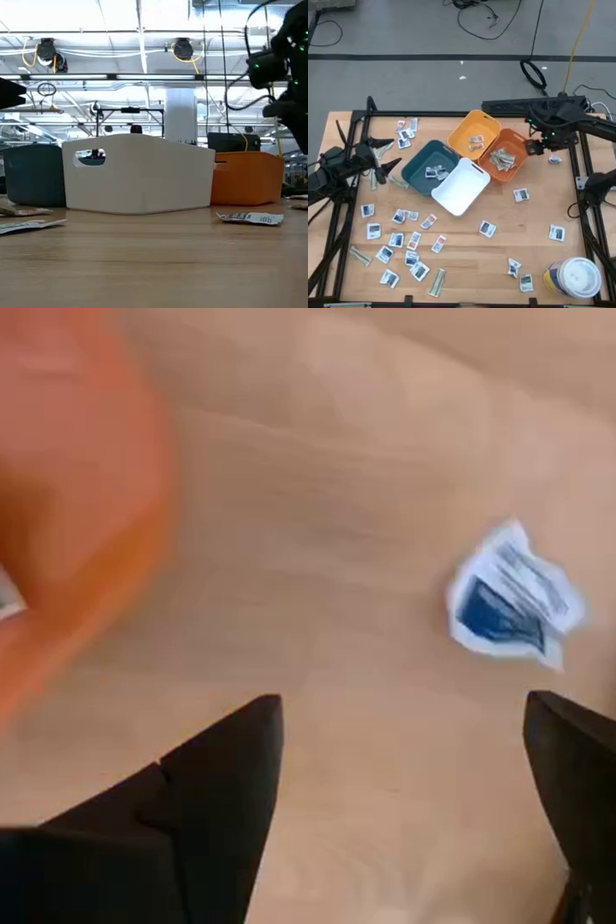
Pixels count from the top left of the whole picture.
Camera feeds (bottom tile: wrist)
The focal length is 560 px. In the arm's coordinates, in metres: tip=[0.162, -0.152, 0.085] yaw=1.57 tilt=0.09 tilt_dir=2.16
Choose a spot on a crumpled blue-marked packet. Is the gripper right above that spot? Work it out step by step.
Crumpled blue-marked packet: pixel (514, 606)
Spot straight below the gripper: (358, 590)
Offset right in the picture ≈ 0.057 m
Offset up in the picture ≈ -0.006 m
Picture right, in the arm's axes = (cos(yaw), sin(yaw)) = (cos(1.57), sin(1.57)) = (0.001, 1.000)
Picture up, in the arm's axes = (-sin(yaw), cos(yaw)) = (-1.000, 0.001)
Move = offset right × picture right + offset up × picture up = 0.057 × (0.001, 1.000) + (-0.006) × (-1.000, 0.001) = (0.006, 0.057) m
Target = tip + move = (0.162, -0.152) + (0.006, 0.057) = (0.168, -0.095) m
Distance to move = √(0.006² + 0.057²) = 0.057 m
Lined up (within 0.02 m)? 0.057 ≥ 0.02, so no
